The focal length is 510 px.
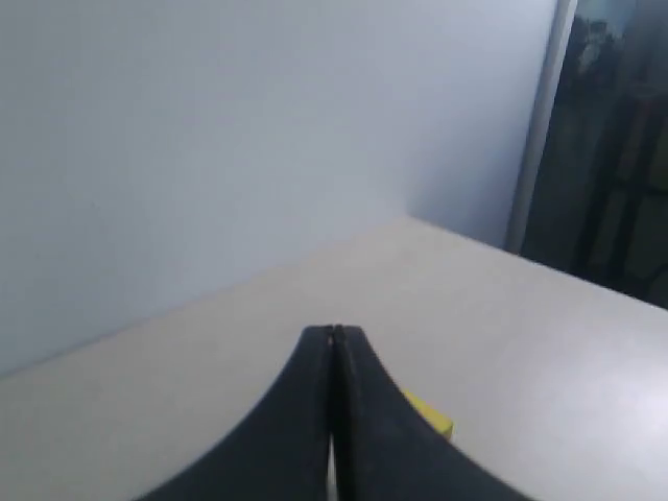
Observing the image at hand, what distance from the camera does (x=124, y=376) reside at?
577mm

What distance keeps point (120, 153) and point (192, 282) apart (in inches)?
8.11

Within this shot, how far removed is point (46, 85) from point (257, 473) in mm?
530

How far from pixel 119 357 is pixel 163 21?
0.38 metres

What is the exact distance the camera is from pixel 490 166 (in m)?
1.14

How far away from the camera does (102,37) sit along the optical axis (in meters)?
0.52

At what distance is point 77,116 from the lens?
0.52 m

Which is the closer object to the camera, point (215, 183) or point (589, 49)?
point (215, 183)

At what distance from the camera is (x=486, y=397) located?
1.845 ft

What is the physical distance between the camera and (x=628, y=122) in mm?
1738

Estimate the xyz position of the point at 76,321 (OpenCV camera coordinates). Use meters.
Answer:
(-0.295, 0.109, 0.598)

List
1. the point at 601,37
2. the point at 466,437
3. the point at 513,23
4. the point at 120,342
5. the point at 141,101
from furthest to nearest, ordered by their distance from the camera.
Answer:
the point at 601,37 > the point at 513,23 > the point at 120,342 > the point at 141,101 > the point at 466,437

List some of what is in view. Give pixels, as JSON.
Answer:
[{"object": "cube", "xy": [430, 421]}]

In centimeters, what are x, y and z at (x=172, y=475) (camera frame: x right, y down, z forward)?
(-14.0, 21.8, 45.7)

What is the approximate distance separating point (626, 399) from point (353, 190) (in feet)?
1.58

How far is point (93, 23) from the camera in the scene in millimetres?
505

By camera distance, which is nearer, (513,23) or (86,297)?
(86,297)

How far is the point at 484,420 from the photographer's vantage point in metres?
0.53
